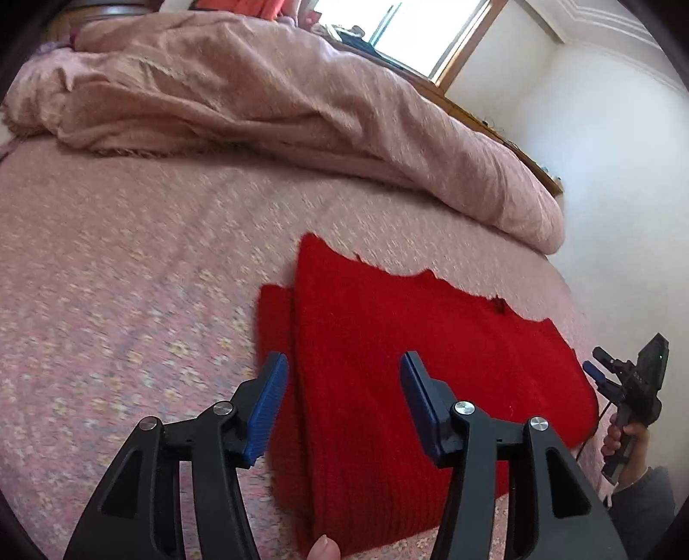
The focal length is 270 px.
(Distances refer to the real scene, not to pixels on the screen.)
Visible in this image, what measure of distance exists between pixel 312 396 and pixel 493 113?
300.0cm

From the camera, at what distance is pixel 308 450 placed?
0.128 m

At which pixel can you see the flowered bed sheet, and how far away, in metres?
(129, 280), 0.151 metres

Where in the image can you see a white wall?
[603, 151]

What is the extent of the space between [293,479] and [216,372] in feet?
0.260

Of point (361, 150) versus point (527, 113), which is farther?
point (527, 113)

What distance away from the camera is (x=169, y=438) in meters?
0.061

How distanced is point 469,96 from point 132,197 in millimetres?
2854

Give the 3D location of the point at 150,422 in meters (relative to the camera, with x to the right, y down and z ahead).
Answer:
(-0.063, 0.043, 0.061)

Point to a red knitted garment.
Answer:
(366, 344)

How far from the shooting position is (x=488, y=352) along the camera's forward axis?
245 mm

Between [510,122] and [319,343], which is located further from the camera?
[510,122]

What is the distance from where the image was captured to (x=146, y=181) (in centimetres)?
21.2

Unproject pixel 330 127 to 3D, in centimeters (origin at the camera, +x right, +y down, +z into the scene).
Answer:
(-1.9, -20.7, 29.4)

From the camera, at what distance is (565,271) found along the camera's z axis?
1.408 m

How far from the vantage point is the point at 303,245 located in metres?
0.236

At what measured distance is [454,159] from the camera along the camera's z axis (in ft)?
1.251

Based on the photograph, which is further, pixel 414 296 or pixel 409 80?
pixel 409 80

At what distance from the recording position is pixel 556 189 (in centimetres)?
146.8

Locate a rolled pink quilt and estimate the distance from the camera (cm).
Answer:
(280, 99), 24.3 cm

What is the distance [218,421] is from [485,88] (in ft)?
9.898
